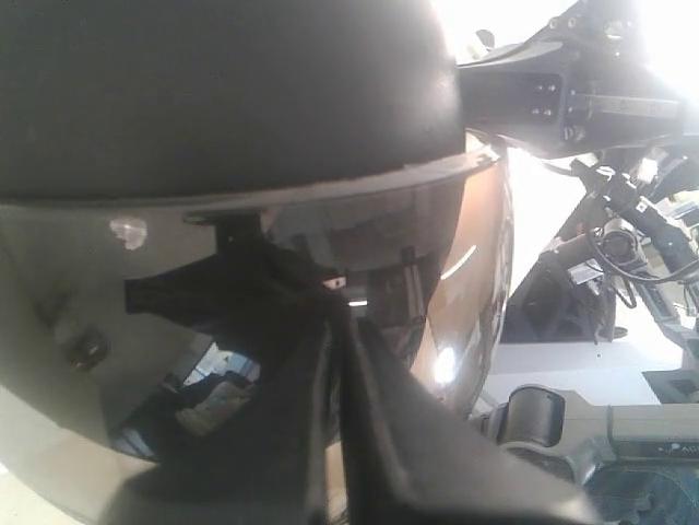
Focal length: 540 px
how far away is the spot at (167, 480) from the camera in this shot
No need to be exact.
2 in
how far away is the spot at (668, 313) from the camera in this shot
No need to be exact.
40 in
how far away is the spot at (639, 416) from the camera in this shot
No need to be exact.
18 in
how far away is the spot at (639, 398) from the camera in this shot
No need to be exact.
41 in
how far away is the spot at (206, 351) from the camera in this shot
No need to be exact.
5 in
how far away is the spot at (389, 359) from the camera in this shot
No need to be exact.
4 in
